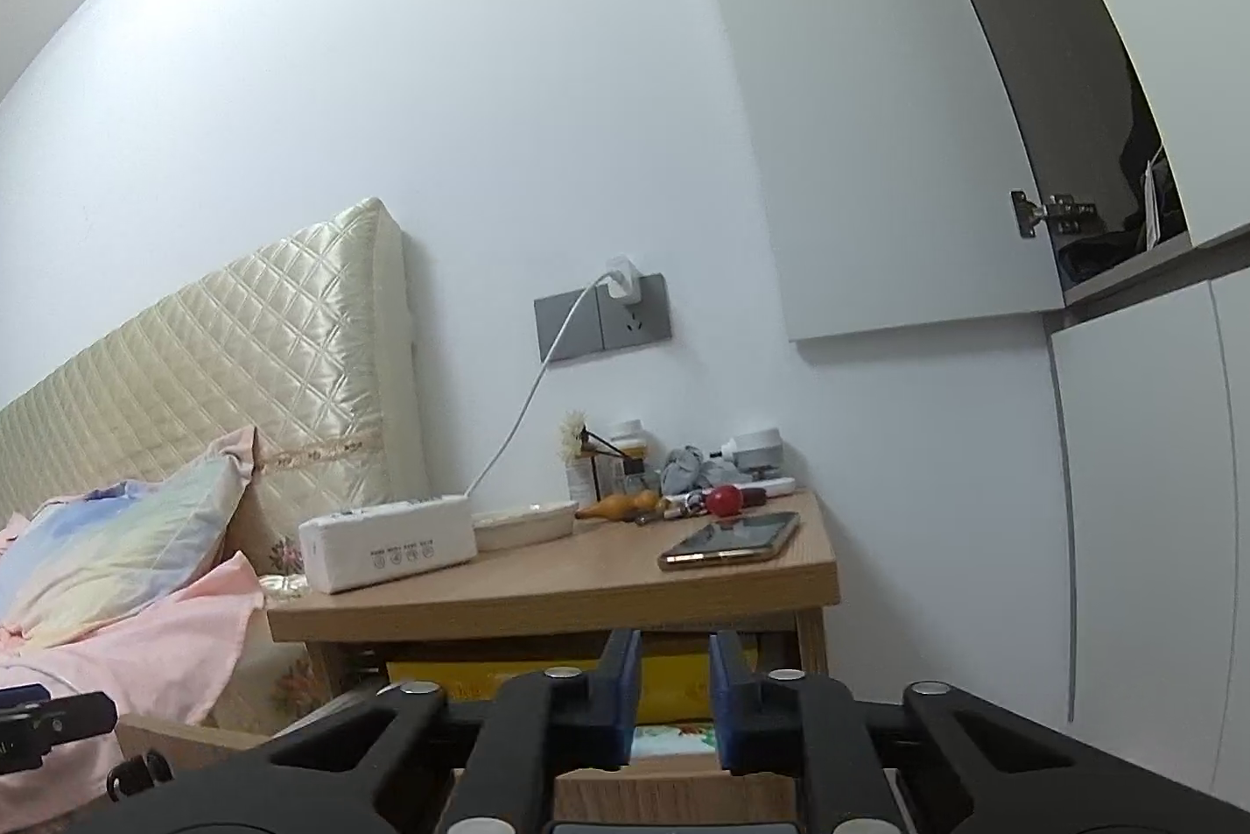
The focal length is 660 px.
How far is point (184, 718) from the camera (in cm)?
38.5
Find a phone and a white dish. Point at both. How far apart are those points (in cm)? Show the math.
Phone: at (735, 539), depth ≈ 40.9 cm
White dish: at (546, 519), depth ≈ 62.7 cm
Difference across the image ≈ 16.1 cm
Depth difference = 62.7 − 40.9 = 21.8 cm
Total distance = √(difference across the image² + depth difference²) = √(16.1² + 21.8²) = 27.1 cm
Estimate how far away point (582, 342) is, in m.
0.826
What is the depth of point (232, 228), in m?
0.909
